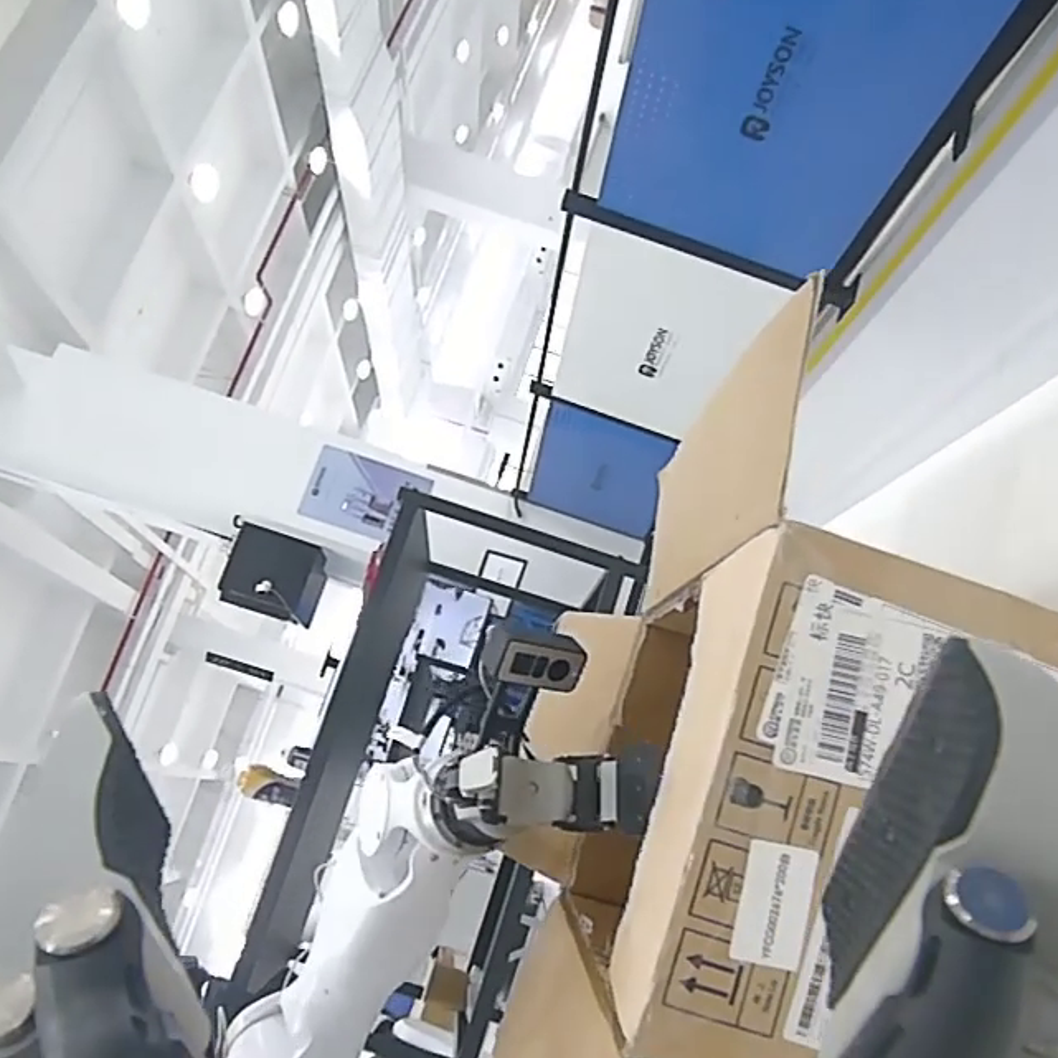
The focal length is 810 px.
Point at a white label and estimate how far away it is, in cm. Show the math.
Pixel: (779, 875)
Edge pixels: (763, 965), (785, 845)
Size in pixels = √((785 − 763)² + (965 − 845)²) = 122 px
True size ≈ 4.7 cm
Depth = focal length × true size / size in pixels = 810 × 4.7 / 122 = 31.2 cm
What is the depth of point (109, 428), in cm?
478.4
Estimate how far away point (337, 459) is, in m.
4.766
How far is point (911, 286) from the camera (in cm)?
249.3
